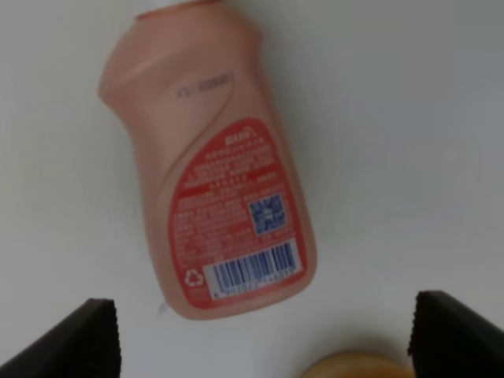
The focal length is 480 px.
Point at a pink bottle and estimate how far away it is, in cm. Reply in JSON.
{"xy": [213, 180], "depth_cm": 13.8}
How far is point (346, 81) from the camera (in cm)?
18.0
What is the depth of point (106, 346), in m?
0.106
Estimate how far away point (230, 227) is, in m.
0.142
